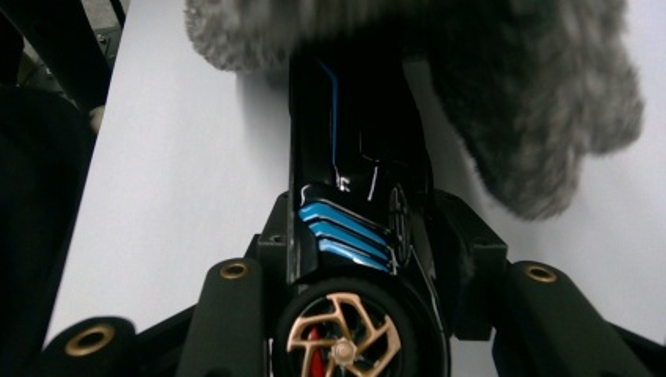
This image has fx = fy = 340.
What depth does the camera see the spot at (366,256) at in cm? 7.0 centimetres
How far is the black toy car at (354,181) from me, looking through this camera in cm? 7.9 centimetres
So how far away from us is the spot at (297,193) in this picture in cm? 7.8 centimetres
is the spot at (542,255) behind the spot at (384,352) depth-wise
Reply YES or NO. YES
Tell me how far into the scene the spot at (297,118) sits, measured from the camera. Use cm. 8.5 centimetres
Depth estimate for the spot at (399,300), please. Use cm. 6.4 centimetres
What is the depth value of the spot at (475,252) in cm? 6.7 centimetres
